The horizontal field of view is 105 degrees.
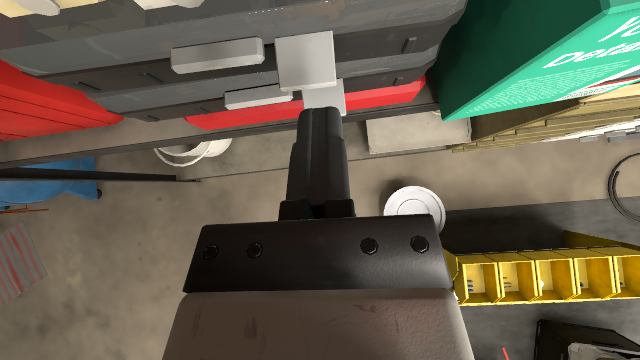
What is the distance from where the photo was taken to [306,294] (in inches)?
2.38

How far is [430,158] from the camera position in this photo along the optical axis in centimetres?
112.1

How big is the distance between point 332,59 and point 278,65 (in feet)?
0.122

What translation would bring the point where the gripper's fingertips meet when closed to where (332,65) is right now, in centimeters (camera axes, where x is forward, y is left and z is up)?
(4.0, -0.8, 4.6)

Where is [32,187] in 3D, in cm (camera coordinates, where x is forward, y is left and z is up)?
(92.5, 107.1, -2.8)

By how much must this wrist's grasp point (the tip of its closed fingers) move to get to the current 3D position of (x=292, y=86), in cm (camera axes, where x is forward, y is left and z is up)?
(4.5, 1.9, 3.4)

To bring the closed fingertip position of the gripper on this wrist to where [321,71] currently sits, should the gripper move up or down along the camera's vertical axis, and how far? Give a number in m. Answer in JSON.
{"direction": "up", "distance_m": 0.043}

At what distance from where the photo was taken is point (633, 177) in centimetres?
103.1

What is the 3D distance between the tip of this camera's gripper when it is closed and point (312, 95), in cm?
11.9

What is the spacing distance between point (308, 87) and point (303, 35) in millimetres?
33

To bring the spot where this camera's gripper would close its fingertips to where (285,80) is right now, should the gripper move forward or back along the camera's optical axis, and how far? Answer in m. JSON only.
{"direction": "forward", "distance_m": 0.045}

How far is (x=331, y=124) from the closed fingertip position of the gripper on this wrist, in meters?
0.018

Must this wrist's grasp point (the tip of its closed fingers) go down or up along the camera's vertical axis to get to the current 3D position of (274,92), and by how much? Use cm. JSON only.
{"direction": "up", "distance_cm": 5.4}

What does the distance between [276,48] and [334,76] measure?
0.044m

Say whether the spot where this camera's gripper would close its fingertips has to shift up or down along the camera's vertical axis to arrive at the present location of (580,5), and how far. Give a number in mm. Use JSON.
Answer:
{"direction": "up", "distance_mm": 61}

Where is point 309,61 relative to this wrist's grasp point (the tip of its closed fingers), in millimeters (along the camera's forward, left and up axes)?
(41, 8, 50)

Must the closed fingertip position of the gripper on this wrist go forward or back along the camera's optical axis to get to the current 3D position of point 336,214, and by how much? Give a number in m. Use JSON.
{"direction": "back", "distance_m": 0.044}

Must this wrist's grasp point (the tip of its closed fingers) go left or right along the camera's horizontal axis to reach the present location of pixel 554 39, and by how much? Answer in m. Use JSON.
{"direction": "right", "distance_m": 0.139}

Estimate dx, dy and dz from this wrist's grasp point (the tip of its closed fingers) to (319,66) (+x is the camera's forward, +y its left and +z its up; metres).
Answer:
(0.041, 0.001, 0.046)

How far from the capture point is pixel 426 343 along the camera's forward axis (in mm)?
52
